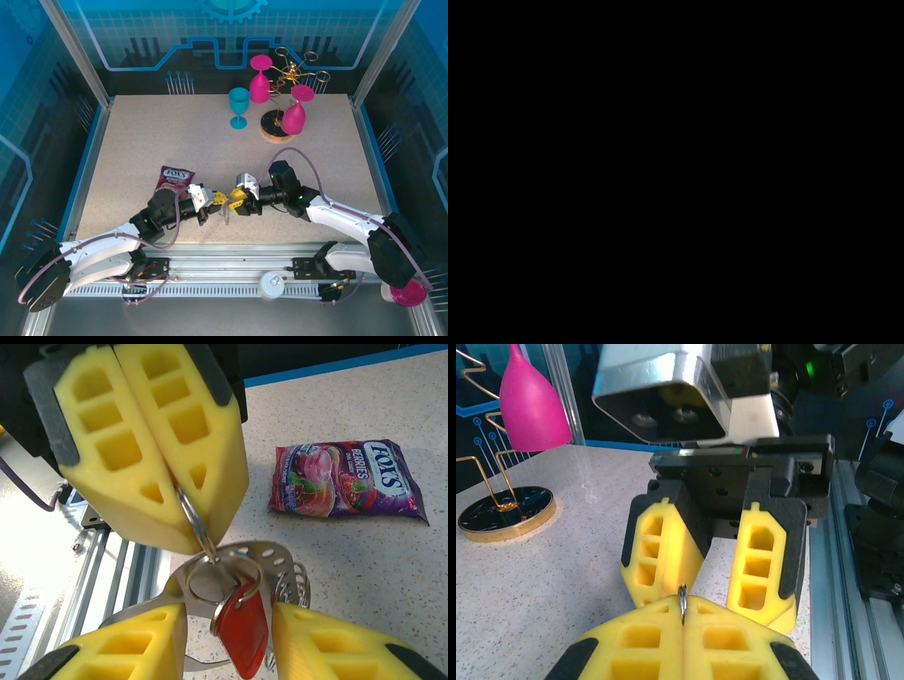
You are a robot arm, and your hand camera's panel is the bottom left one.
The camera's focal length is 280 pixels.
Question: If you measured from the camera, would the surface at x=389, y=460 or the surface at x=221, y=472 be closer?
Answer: The surface at x=221, y=472

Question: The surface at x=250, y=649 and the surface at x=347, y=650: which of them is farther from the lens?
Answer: The surface at x=250, y=649

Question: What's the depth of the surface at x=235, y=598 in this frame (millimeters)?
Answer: 91 millimetres

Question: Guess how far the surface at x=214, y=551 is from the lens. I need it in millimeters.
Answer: 72 millimetres

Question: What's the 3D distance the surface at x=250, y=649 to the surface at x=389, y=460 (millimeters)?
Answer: 297 millimetres

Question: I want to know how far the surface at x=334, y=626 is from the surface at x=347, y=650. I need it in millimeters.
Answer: 6 millimetres

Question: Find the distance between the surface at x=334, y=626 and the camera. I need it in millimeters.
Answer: 72 millimetres

